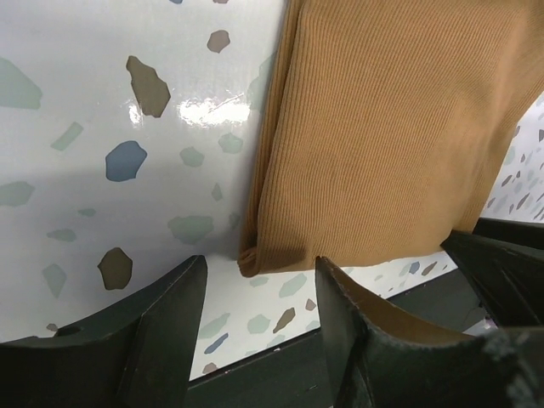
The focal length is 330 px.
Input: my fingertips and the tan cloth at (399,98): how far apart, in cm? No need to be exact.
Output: 10 centimetres.
